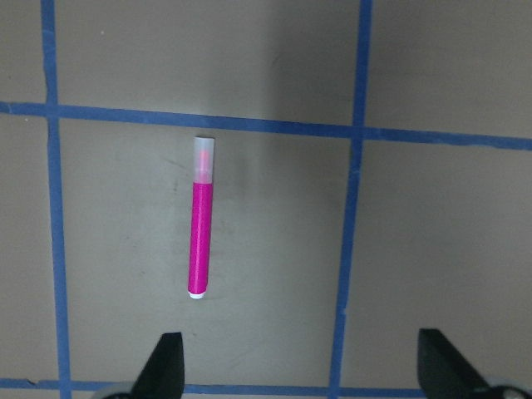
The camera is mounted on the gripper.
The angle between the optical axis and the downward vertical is 12 degrees.
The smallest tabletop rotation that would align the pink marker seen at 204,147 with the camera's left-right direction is 85 degrees.
